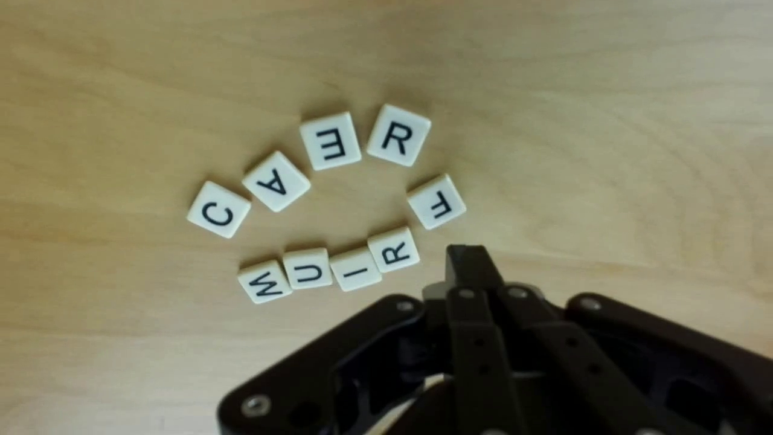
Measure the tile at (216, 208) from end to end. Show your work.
True span ≈ 1.9 cm
Endpoints: (195, 198), (241, 221)
Span in pixels = √((241 - 195)² + (221 - 198)²) = 51 px
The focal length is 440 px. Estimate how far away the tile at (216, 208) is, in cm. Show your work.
Distance = focal length · true span / span in pixels = 440 · 1.9 / 51 = 16.4 cm
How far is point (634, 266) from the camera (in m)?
0.213
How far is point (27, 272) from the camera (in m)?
0.183
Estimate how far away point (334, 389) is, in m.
0.093
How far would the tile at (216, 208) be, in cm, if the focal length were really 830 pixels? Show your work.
Distance = focal length · true span / span in pixels = 830 · 1.9 / 51 = 30.9 cm
